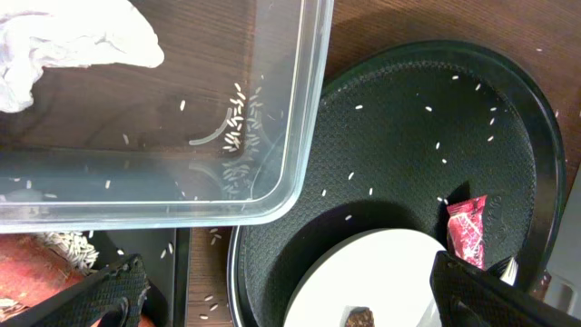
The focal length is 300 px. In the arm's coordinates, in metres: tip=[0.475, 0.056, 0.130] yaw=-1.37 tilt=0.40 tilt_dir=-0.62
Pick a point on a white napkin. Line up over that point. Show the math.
White napkin: pixel (59, 33)
Where the gripper would land: (263, 224)
Offset right in the image ≈ -0.098 m
Offset up in the image ≈ 0.091 m
Image right, in the arm's axes = (cos(yaw), sin(yaw)) = (cos(-1.37), sin(-1.37)) = (0.199, -0.980)
Image up, in the arm's axes = (-sin(yaw), cos(yaw)) = (0.980, 0.199)
Move = offset right × image right + offset up × image up = -0.098 × (0.199, -0.980) + 0.091 × (0.980, 0.199) = (0.070, 0.114) m
Target = tip + move = (0.475, 0.056) + (0.070, 0.114) = (0.545, 0.170) m
Distance to move = √(0.070² + 0.114²) = 0.134 m
Lined up before moving (within 0.02 m)? 0.134 ≥ 0.02, so no
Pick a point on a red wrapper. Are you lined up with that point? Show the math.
Red wrapper: pixel (465, 222)
Where the gripper would land: (263, 224)
Offset right in the image ≈ 0.226 m
Offset up in the image ≈ -0.060 m
Image right, in the arm's axes = (cos(yaw), sin(yaw)) = (cos(-1.37), sin(-1.37)) = (0.199, -0.980)
Image up, in the arm's axes = (-sin(yaw), cos(yaw)) = (0.980, 0.199)
Move = offset right × image right + offset up × image up = 0.226 × (0.199, -0.980) + (-0.060) × (0.980, 0.199) = (-0.014, -0.233) m
Target = tip + move = (0.475, 0.056) + (-0.014, -0.233) = (0.461, -0.177) m
Distance to move = √((-0.014)² + (-0.233)²) = 0.233 m
Lined up (within 0.02 m)? 0.233 ≥ 0.02, so no
